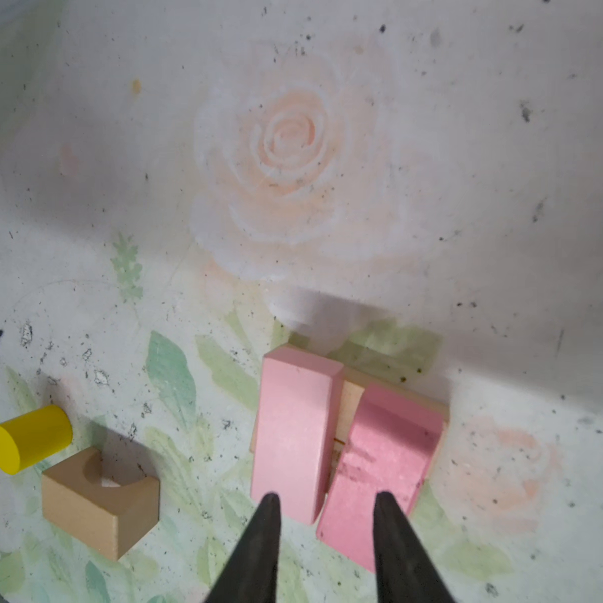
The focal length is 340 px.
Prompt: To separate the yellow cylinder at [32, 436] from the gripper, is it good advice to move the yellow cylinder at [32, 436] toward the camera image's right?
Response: No

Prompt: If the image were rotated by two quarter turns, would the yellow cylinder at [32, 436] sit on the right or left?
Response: Right

